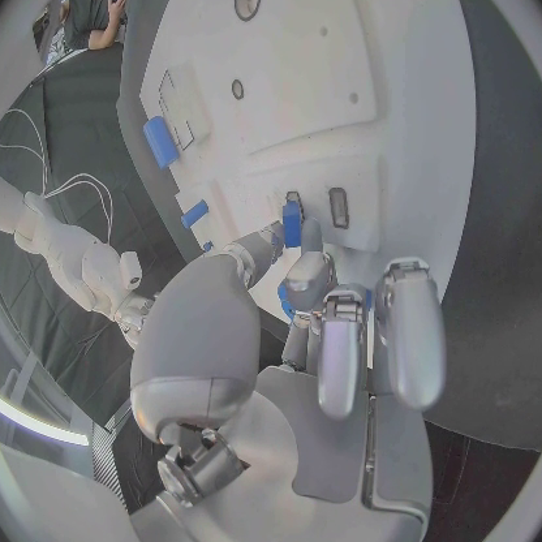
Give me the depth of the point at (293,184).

It's about 12.1 cm away.

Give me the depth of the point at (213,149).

It's about 16.6 cm away.

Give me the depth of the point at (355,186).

It's about 9.1 cm away.

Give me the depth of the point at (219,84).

It's about 10.8 cm away.

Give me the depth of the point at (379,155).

It's about 7.7 cm away.

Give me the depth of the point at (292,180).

It's about 12.0 cm away.

